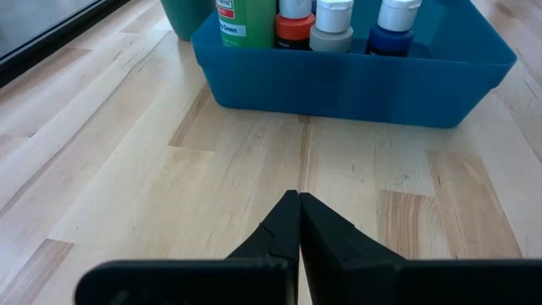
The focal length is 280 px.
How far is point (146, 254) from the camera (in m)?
0.177
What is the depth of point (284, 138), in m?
0.244
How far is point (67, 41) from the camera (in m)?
0.385
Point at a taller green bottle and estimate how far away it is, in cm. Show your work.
Location: (244, 21)
Edges: (219, 24), (273, 24)
Apparent size = 273 - 219 = 54 px
Actual size ≈ 4.5 cm
Distance = focal length × actual size / apparent size = 280 × 4.5 / 54 = 23.3 cm
